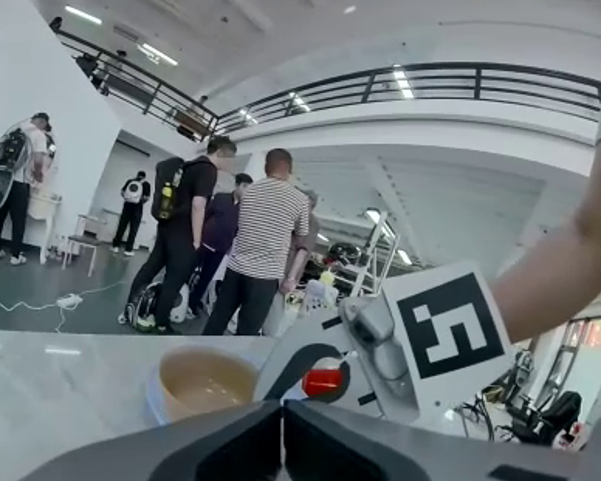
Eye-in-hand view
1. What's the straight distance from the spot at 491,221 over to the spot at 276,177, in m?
3.159
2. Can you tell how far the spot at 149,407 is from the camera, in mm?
206
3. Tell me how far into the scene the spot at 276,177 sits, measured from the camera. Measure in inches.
62.7
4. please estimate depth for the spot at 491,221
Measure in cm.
290.1
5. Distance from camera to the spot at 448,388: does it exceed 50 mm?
yes
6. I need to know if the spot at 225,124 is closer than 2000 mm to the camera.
no
